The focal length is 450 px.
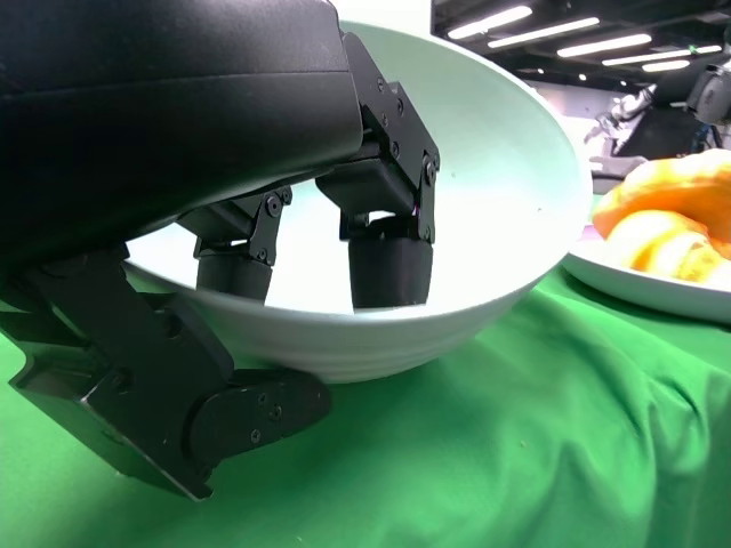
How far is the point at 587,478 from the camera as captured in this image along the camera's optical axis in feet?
0.454

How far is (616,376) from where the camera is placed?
17.6 cm

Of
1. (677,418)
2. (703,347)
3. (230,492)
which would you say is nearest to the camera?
(230,492)

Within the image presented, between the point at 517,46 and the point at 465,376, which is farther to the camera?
the point at 517,46

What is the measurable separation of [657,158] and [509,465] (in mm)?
2191

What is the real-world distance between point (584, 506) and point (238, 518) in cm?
10.2

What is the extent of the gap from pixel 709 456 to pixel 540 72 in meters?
6.364

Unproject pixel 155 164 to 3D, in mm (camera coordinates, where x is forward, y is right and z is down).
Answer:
(50, -25, -12)

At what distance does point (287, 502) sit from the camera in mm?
123

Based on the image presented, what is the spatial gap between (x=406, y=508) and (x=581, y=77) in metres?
6.516

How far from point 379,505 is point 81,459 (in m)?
0.091

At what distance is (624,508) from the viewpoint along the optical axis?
0.452 ft

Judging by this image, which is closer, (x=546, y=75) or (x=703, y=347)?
(x=703, y=347)

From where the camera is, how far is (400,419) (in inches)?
6.06

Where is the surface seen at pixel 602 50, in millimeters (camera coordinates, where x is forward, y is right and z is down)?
(5344, 2781, -2718)

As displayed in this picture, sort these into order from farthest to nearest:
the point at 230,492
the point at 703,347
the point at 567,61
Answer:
the point at 567,61 → the point at 703,347 → the point at 230,492

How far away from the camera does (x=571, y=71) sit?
18.107 ft

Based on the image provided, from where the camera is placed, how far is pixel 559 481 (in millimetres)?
136

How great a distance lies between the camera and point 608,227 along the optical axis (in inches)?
13.19

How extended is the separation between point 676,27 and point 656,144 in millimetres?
4579

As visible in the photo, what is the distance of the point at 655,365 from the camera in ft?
0.636

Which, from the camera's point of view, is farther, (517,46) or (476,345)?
(517,46)

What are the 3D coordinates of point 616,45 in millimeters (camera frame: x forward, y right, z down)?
(5283, 2916, -2757)
